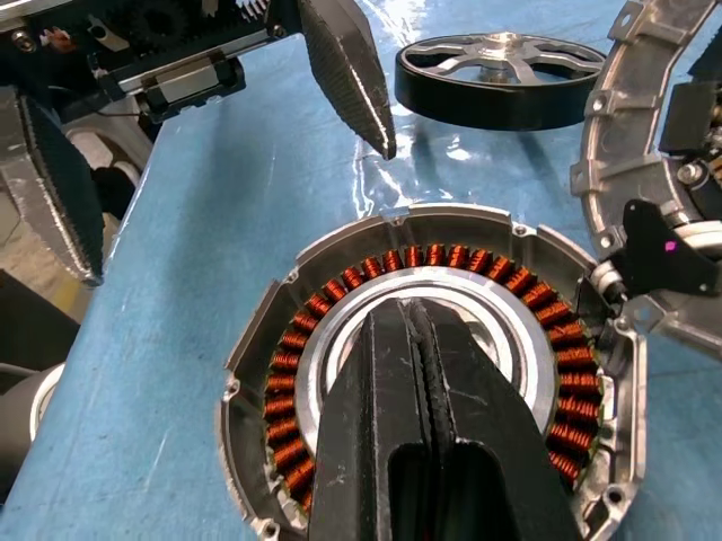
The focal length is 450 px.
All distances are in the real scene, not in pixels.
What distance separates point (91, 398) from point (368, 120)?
13.1 cm

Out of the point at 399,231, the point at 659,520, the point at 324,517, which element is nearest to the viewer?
the point at 324,517

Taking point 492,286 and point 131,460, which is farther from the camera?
point 131,460

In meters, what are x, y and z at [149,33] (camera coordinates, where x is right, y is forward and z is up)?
(-0.063, 0.134, 0.074)

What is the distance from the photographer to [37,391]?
0.850 ft

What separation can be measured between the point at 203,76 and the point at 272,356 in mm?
96

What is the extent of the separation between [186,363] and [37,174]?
0.244 ft

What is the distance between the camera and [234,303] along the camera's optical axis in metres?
0.16

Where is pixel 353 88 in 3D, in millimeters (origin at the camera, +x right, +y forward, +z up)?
(-1, 119, 50)

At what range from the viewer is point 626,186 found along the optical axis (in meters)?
0.10

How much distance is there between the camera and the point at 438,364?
72mm

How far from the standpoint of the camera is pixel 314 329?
119 mm

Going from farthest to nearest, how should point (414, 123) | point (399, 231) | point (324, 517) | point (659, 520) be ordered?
1. point (414, 123)
2. point (399, 231)
3. point (659, 520)
4. point (324, 517)

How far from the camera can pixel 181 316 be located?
165 mm

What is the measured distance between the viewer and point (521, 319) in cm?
10.3

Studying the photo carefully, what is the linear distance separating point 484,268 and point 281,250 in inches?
3.27

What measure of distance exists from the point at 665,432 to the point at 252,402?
0.10 meters

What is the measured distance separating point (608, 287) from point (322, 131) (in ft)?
0.52

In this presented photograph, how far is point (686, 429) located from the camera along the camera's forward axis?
10.3cm

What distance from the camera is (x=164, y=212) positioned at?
0.21 m

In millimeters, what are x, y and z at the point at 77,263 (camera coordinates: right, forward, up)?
(-60, 95, 3)

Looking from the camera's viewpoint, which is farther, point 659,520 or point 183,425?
point 183,425

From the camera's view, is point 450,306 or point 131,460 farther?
point 131,460
